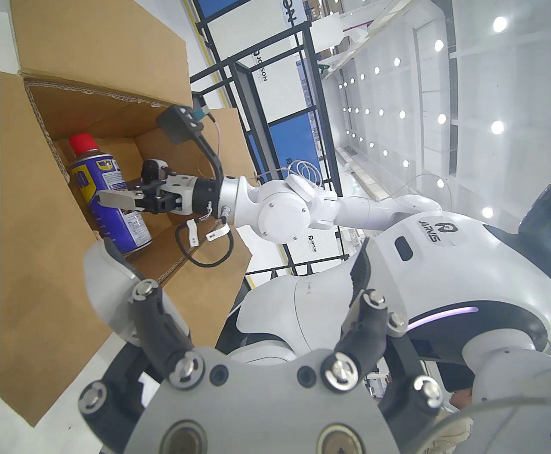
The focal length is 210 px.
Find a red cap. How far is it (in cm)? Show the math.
Pixel: (83, 142)
Opposite edges: (71, 146), (93, 139)
Apparent span = √((93 - 71)² + (146 - 139)²) = 23 px
Physical span ≈ 3.2 cm
Depth = focal length · physical span / apparent span = 210 · 3.2 / 23 = 29.2 cm
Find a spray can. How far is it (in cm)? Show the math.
Pixel: (96, 170)
Opposite edges: (78, 134), (134, 250)
Apparent span = √((134 - 78)² + (250 - 134)²) = 129 px
Physical span ≈ 19.2 cm
Depth = focal length · physical span / apparent span = 210 · 19.2 / 129 = 31.3 cm
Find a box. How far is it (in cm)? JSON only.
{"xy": [102, 66], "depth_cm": 21.5}
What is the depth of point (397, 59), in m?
4.179
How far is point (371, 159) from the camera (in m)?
5.918
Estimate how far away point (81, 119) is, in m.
0.265
